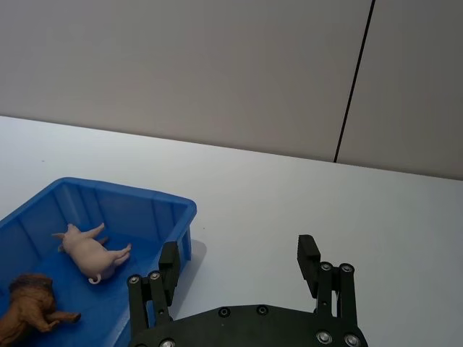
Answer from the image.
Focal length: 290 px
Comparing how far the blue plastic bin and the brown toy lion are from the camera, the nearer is the brown toy lion.
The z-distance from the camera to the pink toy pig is 289 millimeters.
